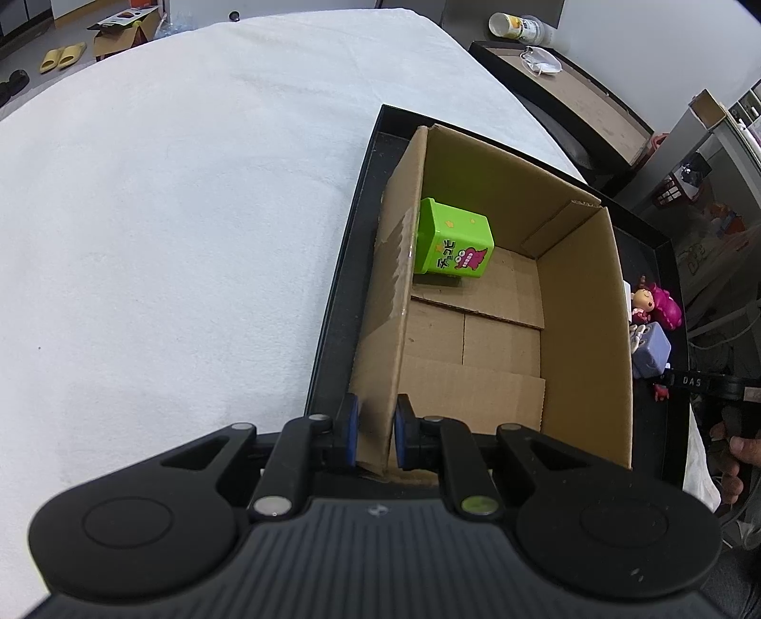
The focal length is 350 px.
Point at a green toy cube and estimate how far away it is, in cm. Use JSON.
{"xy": [452, 245], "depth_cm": 22.5}
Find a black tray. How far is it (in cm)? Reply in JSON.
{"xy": [332, 304], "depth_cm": 25.0}
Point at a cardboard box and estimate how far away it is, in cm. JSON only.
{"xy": [580, 304], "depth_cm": 23.3}
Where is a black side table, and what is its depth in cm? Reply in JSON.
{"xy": [570, 90], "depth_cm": 57.8}
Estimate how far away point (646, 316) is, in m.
0.31
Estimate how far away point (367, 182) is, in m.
0.30
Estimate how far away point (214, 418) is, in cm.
20.5
